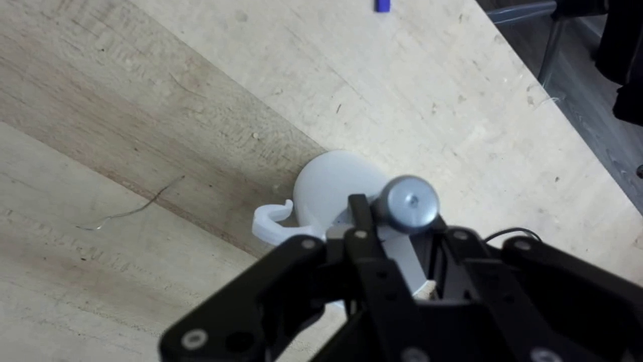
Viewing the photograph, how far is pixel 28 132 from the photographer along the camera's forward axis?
0.20m

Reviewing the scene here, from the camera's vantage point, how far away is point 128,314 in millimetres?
257

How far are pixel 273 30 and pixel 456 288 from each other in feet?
0.57

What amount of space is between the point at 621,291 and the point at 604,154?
69.78 inches

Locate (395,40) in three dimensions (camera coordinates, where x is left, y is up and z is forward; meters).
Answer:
(-0.045, 0.090, 0.234)

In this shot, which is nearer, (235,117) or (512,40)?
(235,117)

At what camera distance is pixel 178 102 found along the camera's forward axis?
216 millimetres

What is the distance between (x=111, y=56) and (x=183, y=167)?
0.07 m

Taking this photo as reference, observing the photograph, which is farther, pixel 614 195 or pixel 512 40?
pixel 512 40

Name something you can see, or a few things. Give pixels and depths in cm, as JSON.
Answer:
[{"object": "silver-grey marker", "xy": [411, 202], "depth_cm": 14.1}, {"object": "mug", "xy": [331, 186], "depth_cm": 22.3}]

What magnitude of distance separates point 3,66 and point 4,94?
0.047ft

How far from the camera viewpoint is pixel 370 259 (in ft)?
0.35

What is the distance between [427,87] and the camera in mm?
251

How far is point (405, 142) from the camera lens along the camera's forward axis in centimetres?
26.2

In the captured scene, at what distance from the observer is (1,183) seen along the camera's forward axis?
0.21m

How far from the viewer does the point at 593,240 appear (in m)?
0.35

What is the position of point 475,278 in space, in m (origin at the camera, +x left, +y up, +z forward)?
(-0.040, -0.025, 0.097)

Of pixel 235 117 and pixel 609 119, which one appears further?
pixel 609 119
